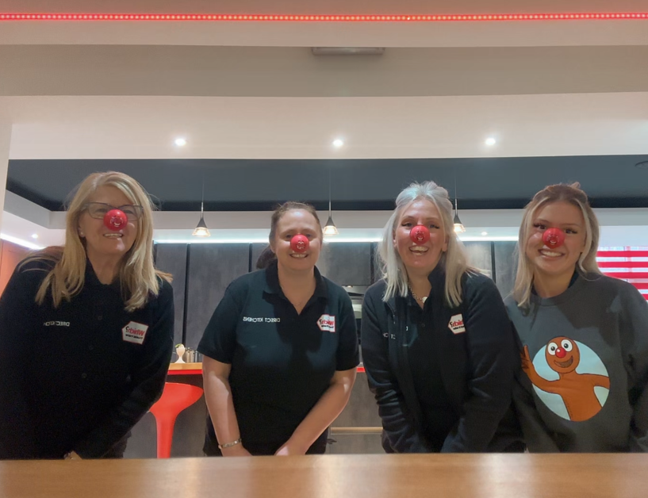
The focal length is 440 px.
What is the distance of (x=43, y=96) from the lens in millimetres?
2949

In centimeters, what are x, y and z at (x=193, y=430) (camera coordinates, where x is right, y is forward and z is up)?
(-97, 325, -135)

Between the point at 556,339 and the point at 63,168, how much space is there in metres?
5.61

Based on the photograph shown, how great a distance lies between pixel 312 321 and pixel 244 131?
2364 mm

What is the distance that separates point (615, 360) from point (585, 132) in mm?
2757

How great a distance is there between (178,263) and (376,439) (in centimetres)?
481

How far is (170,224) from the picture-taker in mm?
6969

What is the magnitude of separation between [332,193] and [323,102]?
3265 millimetres

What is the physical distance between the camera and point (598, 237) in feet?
5.18

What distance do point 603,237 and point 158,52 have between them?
738cm

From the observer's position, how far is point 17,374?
4.47 feet

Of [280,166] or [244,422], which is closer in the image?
[244,422]

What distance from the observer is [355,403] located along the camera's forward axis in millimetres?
3475

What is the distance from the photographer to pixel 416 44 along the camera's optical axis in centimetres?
288

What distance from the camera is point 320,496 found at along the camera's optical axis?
20.6 inches

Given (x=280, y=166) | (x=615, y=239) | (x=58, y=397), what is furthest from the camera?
(x=615, y=239)

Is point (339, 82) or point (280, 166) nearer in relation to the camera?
point (339, 82)

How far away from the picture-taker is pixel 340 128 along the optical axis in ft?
11.5

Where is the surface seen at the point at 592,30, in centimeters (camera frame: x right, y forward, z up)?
(172, 282, 140)

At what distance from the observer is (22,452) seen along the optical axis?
1.35m

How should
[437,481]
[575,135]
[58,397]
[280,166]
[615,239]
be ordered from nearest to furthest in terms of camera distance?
[437,481] → [58,397] → [575,135] → [280,166] → [615,239]

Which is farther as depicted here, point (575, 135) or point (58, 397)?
point (575, 135)

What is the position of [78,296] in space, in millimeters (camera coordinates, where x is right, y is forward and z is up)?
(-808, 1450, -158)
